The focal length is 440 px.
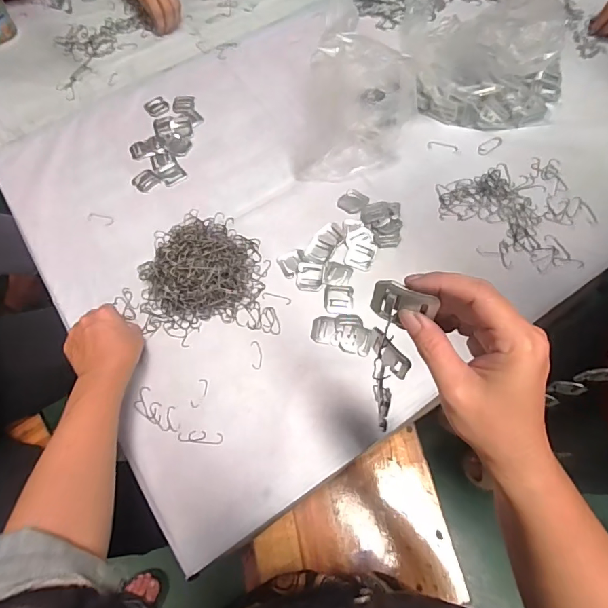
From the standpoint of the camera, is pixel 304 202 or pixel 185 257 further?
pixel 304 202

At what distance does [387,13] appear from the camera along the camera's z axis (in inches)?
36.29

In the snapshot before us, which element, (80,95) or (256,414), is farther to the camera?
(80,95)

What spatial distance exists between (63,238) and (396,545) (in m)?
0.685

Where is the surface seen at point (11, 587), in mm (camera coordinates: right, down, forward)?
(-196, 190, 296)

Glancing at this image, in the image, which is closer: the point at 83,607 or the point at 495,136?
the point at 83,607

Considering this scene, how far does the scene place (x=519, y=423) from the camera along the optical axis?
0.245 m

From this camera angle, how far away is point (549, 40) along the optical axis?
0.659m

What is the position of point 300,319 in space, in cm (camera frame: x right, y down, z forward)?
(-0.5, 2.2, 60.9)

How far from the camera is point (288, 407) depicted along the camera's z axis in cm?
55.2

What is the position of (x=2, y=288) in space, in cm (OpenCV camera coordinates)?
(-94.1, -5.0, 137.3)

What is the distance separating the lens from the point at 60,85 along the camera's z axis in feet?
2.901

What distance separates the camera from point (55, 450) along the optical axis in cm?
40.5

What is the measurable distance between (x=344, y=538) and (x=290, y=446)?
213 mm

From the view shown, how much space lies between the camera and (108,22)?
38.33 inches

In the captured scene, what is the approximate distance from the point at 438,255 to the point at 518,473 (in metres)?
0.436

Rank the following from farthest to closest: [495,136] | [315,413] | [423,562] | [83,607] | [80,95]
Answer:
[80,95] > [495,136] > [423,562] > [315,413] > [83,607]

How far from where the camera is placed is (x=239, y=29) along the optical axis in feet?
3.047

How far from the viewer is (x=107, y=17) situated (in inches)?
38.50

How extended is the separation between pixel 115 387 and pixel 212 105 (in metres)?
0.577

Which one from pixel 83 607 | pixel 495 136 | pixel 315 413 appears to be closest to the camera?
pixel 83 607

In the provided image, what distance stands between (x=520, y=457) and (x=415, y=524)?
472 millimetres

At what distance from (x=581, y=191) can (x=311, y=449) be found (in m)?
0.580
